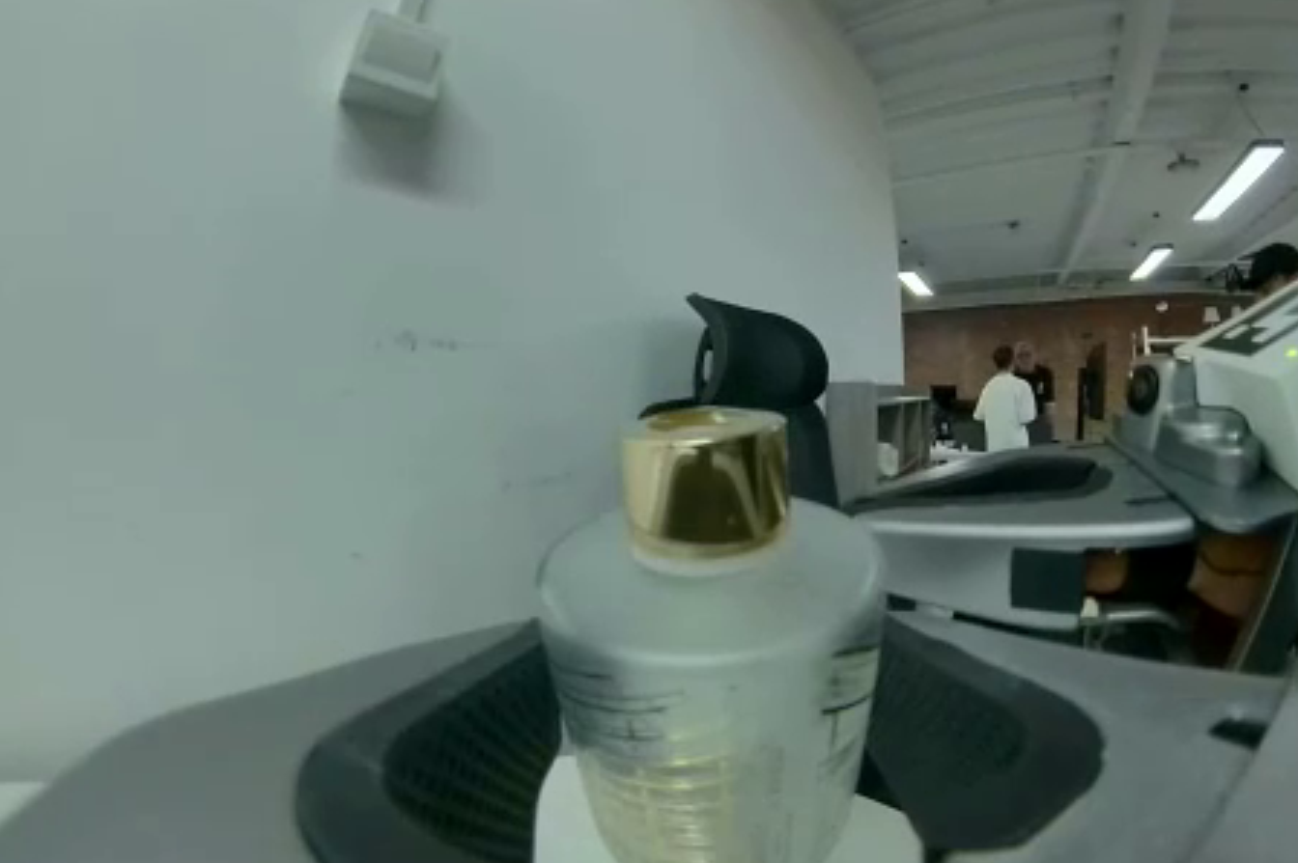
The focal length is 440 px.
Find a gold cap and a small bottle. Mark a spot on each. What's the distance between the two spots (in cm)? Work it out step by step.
Gold cap: at (705, 485), depth ≈ 6.4 cm
Small bottle: at (711, 693), depth ≈ 5.8 cm
Gap in the image plane ≈ 3.1 cm
Depth gap = 6.4 − 5.8 = 0.6 cm
Distance = √(gap in the image plane² + depth gap²) = √(3.1² + 0.6²) = 3.2 cm
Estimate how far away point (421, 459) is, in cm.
32.8
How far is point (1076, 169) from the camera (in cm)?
212.2
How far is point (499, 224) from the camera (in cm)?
37.6
